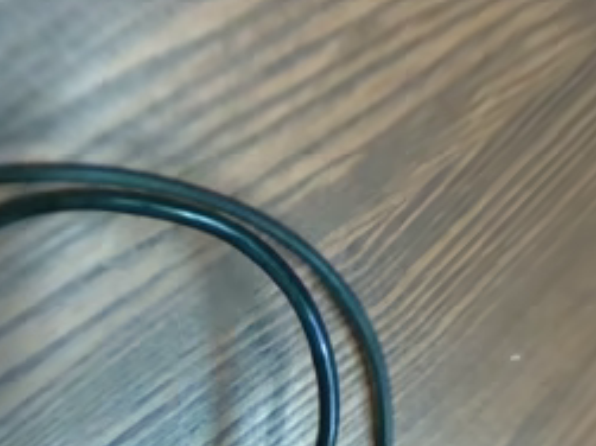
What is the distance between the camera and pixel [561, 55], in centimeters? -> 24 centimeters
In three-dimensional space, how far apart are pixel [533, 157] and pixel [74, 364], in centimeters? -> 15 centimeters
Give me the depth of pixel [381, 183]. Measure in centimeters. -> 22 centimeters
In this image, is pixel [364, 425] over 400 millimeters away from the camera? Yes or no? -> no
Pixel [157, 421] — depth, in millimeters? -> 197 millimeters
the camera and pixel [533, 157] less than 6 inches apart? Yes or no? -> no
